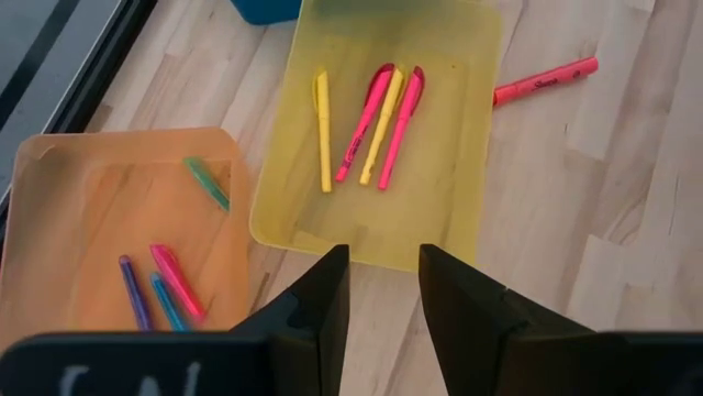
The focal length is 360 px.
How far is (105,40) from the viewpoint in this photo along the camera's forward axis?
0.38m

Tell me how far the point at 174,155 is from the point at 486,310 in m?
0.36

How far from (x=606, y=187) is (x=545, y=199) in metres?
0.07

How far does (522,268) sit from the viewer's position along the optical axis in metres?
0.35

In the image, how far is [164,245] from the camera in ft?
1.16

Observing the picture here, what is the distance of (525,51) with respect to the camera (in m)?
0.39

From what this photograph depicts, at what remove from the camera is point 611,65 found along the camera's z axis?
0.39m

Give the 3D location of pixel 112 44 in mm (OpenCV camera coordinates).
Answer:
(-260, -169, 378)

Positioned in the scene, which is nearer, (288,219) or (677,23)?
(288,219)

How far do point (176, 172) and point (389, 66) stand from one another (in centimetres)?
24.8

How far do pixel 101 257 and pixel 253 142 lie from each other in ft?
0.62

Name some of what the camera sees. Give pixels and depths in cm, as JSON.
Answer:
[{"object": "yellow marker", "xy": [324, 132], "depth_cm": 36.6}, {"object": "yellow bin", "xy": [461, 66], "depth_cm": 38.8}, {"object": "orange bin", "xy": [66, 209], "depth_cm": 34.6}]

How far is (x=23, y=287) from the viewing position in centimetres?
30.6

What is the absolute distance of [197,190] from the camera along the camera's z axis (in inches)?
14.29

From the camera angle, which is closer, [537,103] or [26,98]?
[537,103]

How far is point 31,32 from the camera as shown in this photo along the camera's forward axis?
134.9 cm

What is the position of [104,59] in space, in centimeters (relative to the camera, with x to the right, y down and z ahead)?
(-26.6, -15.0, 37.5)
